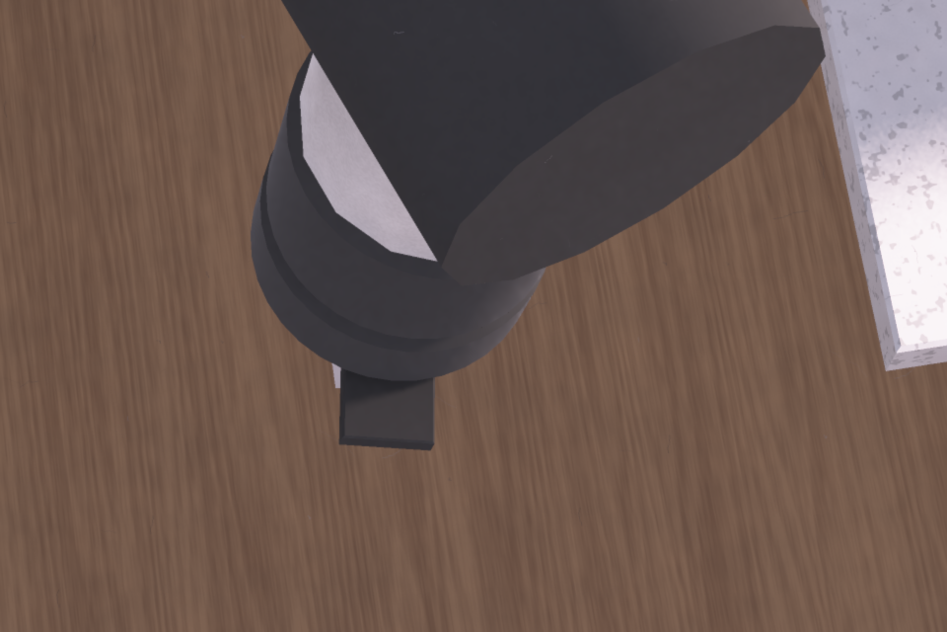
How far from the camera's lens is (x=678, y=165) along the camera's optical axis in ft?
1.548

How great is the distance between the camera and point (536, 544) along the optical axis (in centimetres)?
171.7

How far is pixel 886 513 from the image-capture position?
1720mm

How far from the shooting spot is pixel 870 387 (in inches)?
68.74

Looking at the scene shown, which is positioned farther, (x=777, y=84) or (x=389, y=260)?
(x=389, y=260)

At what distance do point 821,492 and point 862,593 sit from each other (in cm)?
7.8

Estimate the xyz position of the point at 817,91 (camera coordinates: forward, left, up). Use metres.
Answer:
(1.811, -0.258, 0.168)

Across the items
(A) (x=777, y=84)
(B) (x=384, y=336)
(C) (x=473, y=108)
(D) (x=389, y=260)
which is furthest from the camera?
(B) (x=384, y=336)

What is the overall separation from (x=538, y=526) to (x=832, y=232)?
0.310 m

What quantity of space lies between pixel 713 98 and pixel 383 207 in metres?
0.086

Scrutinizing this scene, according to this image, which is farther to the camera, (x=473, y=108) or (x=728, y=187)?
(x=728, y=187)

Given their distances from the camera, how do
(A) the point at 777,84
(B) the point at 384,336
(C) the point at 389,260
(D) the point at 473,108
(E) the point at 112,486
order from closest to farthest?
(D) the point at 473,108 < (A) the point at 777,84 < (C) the point at 389,260 < (B) the point at 384,336 < (E) the point at 112,486

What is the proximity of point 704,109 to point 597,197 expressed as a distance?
0.028m

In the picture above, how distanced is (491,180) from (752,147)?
1395 millimetres

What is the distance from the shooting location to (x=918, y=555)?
171.1cm

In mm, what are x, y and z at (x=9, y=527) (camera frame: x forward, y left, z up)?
(1726, 332, -151)

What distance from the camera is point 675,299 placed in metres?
1.767

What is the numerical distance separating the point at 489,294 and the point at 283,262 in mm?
53

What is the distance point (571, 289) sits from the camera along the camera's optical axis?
5.807 ft

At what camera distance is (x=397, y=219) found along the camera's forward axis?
502mm

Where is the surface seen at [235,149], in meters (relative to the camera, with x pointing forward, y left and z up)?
(1.804, 0.178, 0.124)

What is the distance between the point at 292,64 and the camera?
71.77 inches
